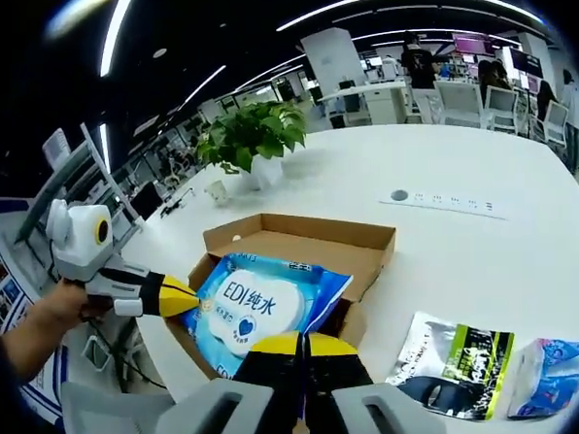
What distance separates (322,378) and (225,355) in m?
0.113

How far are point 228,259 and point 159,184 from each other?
113.9cm

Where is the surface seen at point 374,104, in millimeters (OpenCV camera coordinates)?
(1202, -1685, 2498)

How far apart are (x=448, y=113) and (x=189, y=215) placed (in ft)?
7.320

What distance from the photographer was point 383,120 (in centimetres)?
259.7

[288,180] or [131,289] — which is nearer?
[131,289]

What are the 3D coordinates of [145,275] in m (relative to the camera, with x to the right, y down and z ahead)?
(-0.164, 0.061, 0.183)

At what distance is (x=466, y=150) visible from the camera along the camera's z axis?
44.5cm

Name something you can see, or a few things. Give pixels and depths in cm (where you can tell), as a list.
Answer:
- wet-wipe pack (257, 302): 15.4 cm
- shoe box (301, 239): 39.4 cm
- black-green pouch (452, 365): 13.2 cm
- socket strip (447, 200): 33.7 cm
- blue packet (549, 375)
- potted plant (253, 137): 57.5 cm

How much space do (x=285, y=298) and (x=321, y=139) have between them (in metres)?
0.939

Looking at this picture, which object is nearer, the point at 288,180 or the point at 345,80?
the point at 288,180

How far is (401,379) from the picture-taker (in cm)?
15.3

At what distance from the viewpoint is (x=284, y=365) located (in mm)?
65

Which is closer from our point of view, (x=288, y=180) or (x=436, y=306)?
(x=436, y=306)

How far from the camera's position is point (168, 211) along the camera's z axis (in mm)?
1093

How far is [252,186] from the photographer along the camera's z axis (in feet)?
2.428

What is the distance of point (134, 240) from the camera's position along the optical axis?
109.2 centimetres

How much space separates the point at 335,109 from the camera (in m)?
3.901
